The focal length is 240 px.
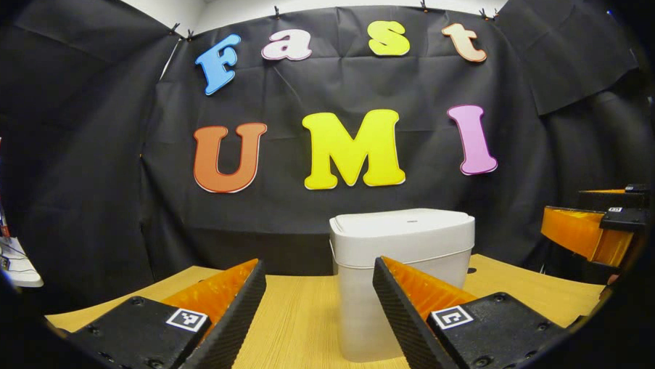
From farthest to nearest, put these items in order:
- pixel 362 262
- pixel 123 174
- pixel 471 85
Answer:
pixel 471 85 > pixel 123 174 > pixel 362 262

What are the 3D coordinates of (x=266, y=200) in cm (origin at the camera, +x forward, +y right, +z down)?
(74.5, -20.0, 6.1)

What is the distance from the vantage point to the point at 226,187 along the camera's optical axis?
75.4 centimetres

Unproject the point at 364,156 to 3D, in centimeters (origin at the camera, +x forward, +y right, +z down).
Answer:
(75.7, 12.3, -10.4)

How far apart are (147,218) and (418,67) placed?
1289mm

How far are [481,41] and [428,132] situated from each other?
0.690 metres

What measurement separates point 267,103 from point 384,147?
459mm

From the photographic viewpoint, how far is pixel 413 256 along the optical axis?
0.771 feet

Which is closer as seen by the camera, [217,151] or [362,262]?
[362,262]

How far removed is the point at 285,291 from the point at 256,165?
0.470 m

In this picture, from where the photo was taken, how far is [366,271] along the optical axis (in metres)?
0.239

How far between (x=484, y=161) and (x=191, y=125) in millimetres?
1145

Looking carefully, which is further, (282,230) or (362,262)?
(282,230)

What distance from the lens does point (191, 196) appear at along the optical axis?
2.429ft

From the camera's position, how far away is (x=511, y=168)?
685 millimetres

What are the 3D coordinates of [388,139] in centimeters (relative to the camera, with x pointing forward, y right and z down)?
(75.9, 21.0, -17.3)

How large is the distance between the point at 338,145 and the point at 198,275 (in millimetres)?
685

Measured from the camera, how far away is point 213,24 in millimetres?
906

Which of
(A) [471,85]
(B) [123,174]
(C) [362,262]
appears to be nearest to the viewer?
(C) [362,262]

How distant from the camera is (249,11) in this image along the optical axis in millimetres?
902

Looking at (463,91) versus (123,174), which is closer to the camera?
(123,174)

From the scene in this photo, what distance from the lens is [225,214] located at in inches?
29.05

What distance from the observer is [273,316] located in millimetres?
442
